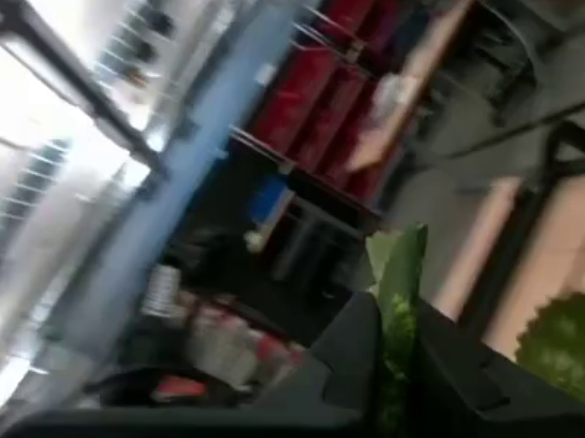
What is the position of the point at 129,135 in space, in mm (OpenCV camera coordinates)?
(-1296, -671, 3958)

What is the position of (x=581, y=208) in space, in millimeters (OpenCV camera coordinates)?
(378, -14, 586)

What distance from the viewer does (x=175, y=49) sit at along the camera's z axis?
434.7cm

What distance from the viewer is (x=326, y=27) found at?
15.487ft

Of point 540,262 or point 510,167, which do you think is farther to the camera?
point 510,167

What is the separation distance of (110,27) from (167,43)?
2.098 ft

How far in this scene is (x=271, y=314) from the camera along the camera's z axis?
651mm

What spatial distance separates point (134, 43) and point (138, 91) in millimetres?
432

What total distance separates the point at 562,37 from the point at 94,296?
4738 mm

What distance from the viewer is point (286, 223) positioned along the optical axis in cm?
458.2

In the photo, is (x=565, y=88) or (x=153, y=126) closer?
(x=565, y=88)

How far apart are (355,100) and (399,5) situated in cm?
111.2

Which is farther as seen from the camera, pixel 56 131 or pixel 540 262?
pixel 56 131

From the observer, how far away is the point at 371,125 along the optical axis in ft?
10.073

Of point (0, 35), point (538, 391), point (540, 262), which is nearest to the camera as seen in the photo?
point (538, 391)

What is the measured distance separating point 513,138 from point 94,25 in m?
2.996

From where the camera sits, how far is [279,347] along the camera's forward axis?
3036 millimetres

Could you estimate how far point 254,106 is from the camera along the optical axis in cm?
481.4

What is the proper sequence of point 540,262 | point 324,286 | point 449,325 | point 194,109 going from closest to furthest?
point 449,325 < point 540,262 < point 324,286 < point 194,109

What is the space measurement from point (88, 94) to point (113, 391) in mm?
3072

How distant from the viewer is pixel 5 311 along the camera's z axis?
14.738 feet

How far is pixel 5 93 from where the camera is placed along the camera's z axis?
3.280m

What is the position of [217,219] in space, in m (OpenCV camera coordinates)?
(-0.721, 0.003, 4.767)
